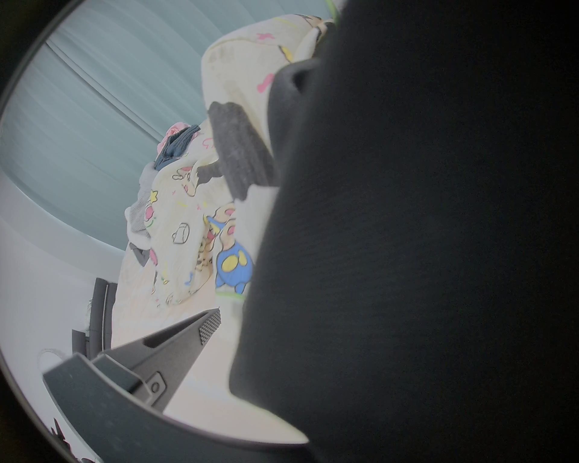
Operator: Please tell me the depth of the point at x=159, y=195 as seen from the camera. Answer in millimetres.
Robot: roughly 196 mm
